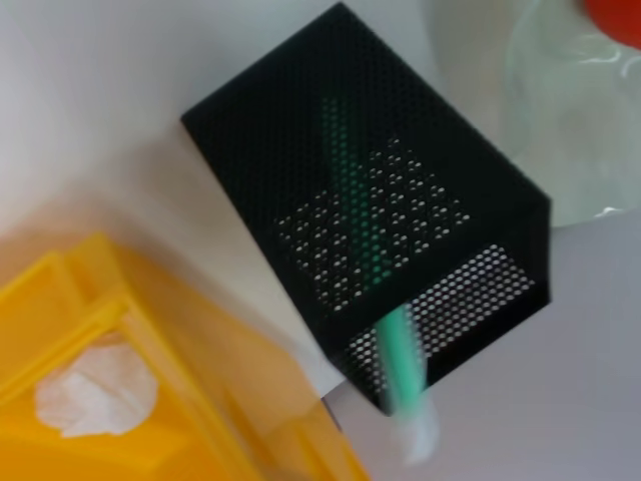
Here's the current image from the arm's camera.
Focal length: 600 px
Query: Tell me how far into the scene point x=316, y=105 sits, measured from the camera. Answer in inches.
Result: Roughly 7.8 inches from the viewpoint.
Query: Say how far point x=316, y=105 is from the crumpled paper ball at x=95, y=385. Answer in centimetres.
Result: Somewhere around 12.9 centimetres.
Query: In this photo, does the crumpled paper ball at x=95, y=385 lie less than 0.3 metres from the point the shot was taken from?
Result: Yes
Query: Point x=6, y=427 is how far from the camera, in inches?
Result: Maybe 11.3 inches.
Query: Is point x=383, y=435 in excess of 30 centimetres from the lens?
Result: Yes
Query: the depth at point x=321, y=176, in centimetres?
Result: Roughly 18.4 centimetres.
